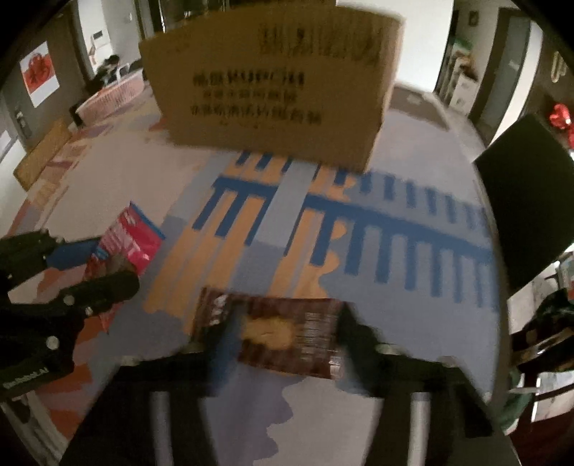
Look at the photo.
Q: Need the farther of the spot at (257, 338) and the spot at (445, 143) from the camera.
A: spot at (445, 143)
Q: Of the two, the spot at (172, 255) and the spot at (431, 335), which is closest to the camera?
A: spot at (431, 335)
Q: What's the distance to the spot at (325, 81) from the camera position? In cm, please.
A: 12.2
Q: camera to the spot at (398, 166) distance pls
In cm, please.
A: 20.4
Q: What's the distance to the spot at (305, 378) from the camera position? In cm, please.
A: 11.5
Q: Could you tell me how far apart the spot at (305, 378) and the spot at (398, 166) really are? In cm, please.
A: 21.4
